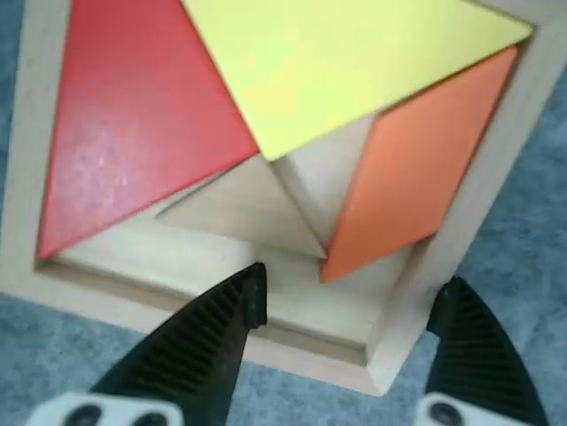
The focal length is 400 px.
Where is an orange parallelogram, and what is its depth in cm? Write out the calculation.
Pixel: (417, 169)
Opposite edges: (367, 139), (459, 183)
Apparent size = √((459 - 367)² + (183 - 139)²) = 102 px
Physical size ≈ 2.9 cm
Depth = focal length × physical size / apparent size = 400 × 2.9 / 102 = 11.4 cm
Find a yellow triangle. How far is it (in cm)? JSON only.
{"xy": [345, 61], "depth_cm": 10.5}
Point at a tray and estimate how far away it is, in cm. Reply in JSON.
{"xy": [424, 301], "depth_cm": 12.6}
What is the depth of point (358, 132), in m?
0.117
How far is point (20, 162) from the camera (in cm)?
12.0
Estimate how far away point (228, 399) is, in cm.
9.6
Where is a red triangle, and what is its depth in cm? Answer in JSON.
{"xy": [133, 133], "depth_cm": 11.6}
